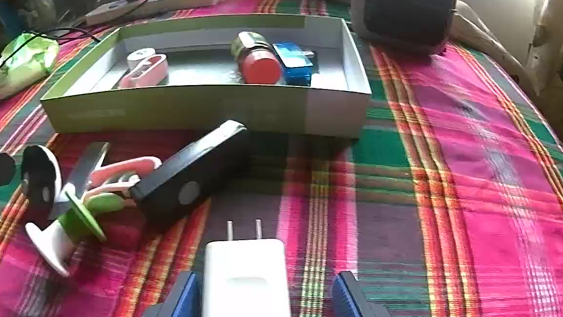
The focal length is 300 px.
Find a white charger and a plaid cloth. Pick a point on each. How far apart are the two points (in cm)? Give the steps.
White charger: pixel (245, 274), depth ~ 10.9 cm
Plaid cloth: pixel (463, 217), depth ~ 14.4 cm
Gap across the image ~ 12.3 cm
Depth gap = 14.4 - 10.9 = 3.5 cm
Distance = sqrt(gap across the image**2 + depth gap**2) = sqrt(12.3**2 + 3.5**2) = 12.8 cm
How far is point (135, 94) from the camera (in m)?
0.170
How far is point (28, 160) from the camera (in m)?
0.146
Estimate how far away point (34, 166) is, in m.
0.145
